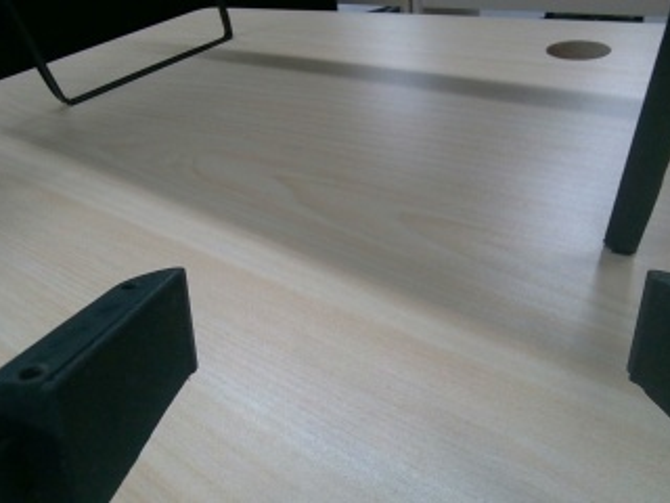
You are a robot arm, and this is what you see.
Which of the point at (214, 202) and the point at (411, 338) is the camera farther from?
point at (214, 202)
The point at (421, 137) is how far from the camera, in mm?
342
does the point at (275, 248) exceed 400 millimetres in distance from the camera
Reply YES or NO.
NO
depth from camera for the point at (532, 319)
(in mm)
203
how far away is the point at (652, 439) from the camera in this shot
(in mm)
156
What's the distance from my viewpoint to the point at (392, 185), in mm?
300
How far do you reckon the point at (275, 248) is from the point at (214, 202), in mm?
74
